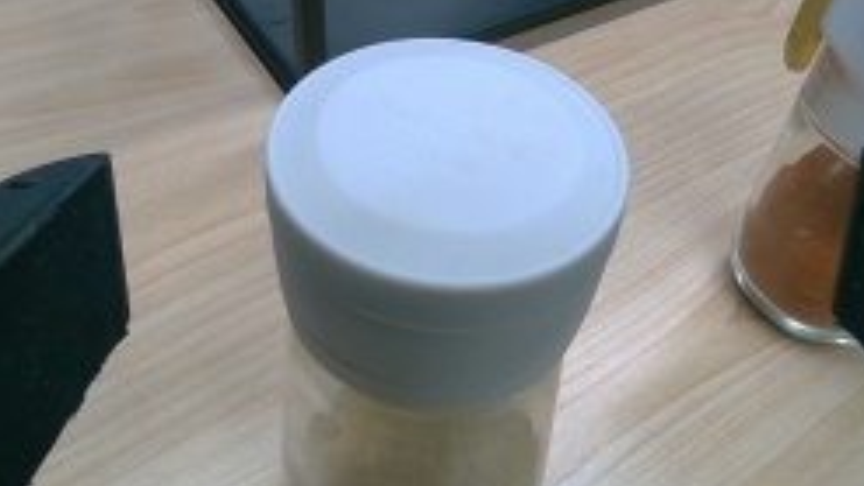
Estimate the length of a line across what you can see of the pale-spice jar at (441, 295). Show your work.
Physical size: about 5.6 cm
Opposite edges: (285, 295), (592, 295)
Apparent size = 592 - 285 = 307 px
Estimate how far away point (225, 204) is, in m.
0.326
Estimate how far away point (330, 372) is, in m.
0.150
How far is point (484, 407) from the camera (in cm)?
14.6
